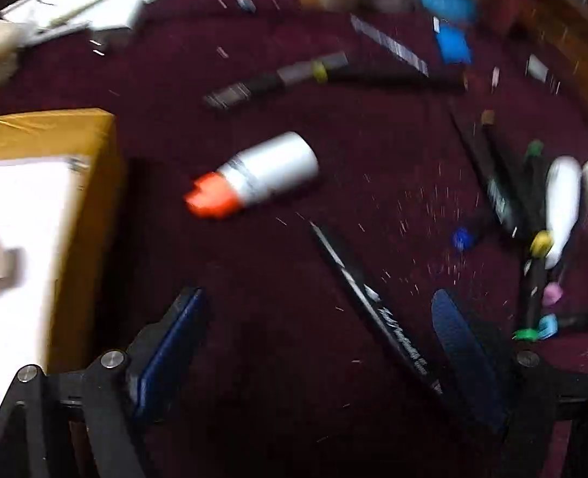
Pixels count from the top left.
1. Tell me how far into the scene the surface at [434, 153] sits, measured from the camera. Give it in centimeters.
Roughly 22.4 cm.
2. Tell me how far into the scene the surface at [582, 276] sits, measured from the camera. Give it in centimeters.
Roughly 18.3 cm.
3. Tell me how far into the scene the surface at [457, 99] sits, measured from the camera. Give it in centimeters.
Roughly 26.3 cm.
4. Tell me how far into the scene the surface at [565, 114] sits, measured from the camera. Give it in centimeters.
Roughly 29.0 cm.
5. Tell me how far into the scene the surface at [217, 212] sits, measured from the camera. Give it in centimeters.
Roughly 17.0 cm.
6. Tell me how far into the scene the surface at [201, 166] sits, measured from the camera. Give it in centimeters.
Roughly 19.6 cm.
